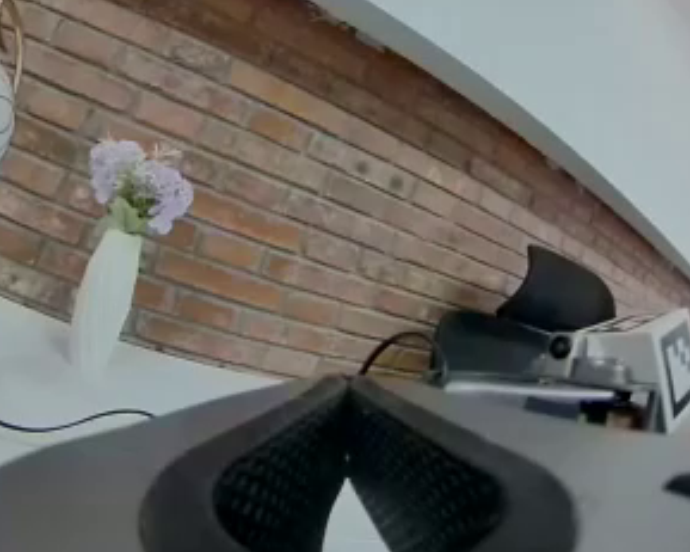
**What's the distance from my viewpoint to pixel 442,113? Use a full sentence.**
The range from the camera to pixel 442,113 is 71.5 cm.

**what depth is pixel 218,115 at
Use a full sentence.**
The scene depth at pixel 218,115 is 55.4 cm.

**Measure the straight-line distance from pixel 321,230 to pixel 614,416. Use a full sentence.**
Pixel 614,416 lies at a distance from pixel 321,230 of about 56.5 cm.

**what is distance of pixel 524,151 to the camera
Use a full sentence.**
The estimated depth of pixel 524,151 from the camera is 83.4 cm.

